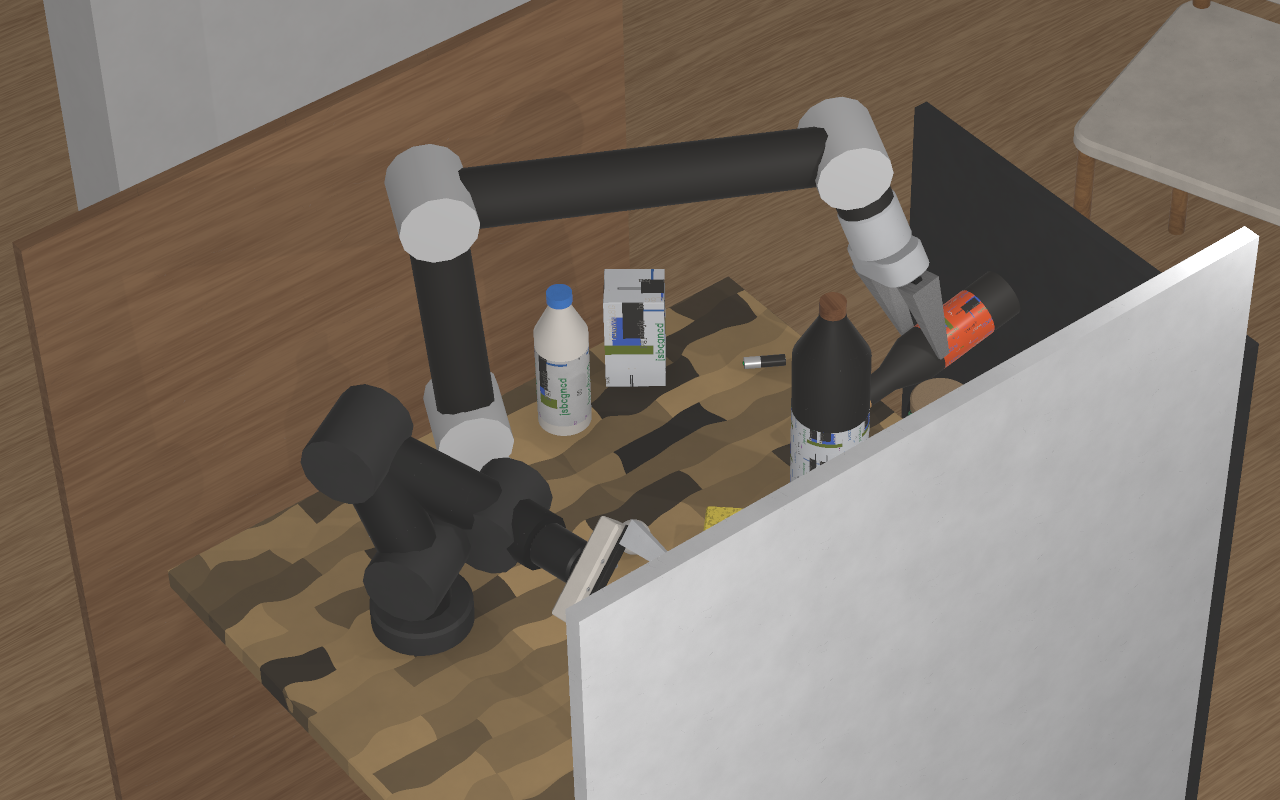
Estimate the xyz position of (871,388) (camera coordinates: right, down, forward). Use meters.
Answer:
(0.264, -0.013, 3.970)

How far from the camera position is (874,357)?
5522mm

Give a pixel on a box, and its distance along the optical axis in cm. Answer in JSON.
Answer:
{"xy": [634, 327], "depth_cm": 408.2}

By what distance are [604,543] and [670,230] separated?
2.063 metres

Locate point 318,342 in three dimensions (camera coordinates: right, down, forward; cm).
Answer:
(-39.0, -7.0, 422.2)

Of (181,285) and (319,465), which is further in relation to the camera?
(181,285)

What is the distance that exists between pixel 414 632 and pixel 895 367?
0.635m

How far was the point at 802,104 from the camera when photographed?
6.002 m

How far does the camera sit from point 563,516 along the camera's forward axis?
398.8 centimetres

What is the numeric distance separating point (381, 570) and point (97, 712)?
135.6 cm

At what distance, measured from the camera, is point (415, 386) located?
4381 mm

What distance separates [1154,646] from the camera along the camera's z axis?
373.2cm

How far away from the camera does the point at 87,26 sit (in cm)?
498.9

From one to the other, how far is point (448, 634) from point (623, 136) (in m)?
0.828

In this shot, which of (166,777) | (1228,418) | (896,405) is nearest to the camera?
(1228,418)

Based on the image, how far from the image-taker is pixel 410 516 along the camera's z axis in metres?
3.746

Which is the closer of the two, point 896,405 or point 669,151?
point 669,151

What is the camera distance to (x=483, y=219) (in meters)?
3.698
